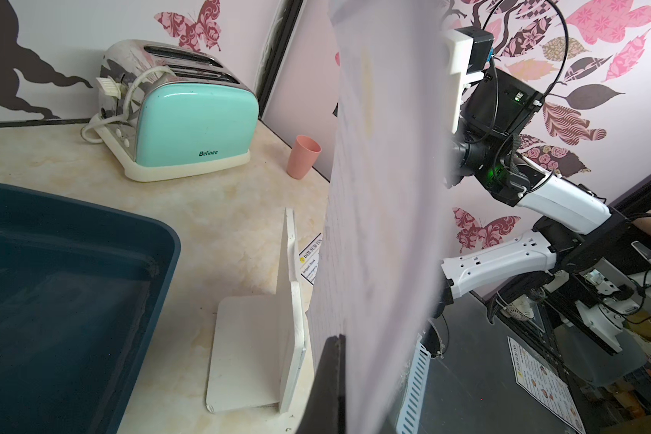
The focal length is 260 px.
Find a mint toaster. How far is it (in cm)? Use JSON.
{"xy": [185, 130], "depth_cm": 49.0}
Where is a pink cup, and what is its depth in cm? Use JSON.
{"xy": [306, 150], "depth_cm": 70.8}
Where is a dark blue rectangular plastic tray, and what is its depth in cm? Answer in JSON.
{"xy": [72, 264], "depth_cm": 34.9}
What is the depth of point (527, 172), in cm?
34.4
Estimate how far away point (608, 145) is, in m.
0.595
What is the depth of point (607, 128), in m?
0.588
